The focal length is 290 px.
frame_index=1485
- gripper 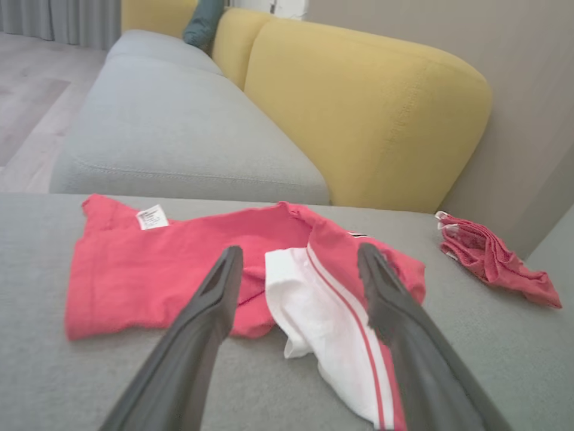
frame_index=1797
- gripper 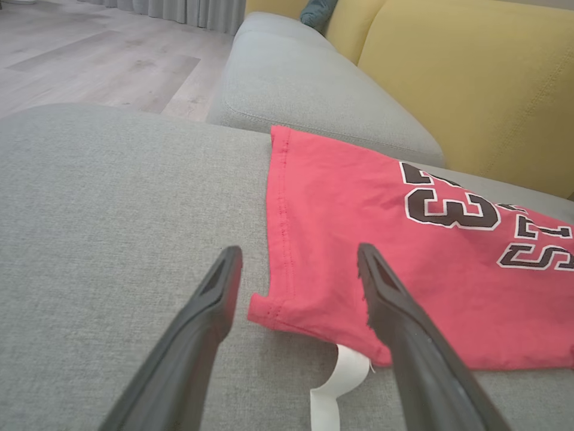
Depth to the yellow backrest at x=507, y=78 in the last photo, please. roughly 60.9 centimetres
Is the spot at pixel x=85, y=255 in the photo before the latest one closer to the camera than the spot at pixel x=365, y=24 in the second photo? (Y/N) Y
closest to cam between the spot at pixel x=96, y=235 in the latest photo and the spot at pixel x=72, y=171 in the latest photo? the spot at pixel x=96, y=235 in the latest photo
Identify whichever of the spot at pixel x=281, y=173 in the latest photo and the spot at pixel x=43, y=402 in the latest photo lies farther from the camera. the spot at pixel x=281, y=173 in the latest photo
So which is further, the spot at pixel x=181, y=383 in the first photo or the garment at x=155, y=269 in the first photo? the garment at x=155, y=269 in the first photo
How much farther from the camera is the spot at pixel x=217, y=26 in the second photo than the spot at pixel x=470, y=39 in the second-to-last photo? 251.7 centimetres
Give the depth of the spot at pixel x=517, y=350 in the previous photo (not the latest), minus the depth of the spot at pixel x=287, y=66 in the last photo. -54.2 centimetres
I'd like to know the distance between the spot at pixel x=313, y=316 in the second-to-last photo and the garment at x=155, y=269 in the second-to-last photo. roughly 14.6 centimetres
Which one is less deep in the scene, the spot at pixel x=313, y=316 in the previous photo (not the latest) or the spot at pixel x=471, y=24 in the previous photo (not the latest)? the spot at pixel x=313, y=316 in the previous photo (not the latest)
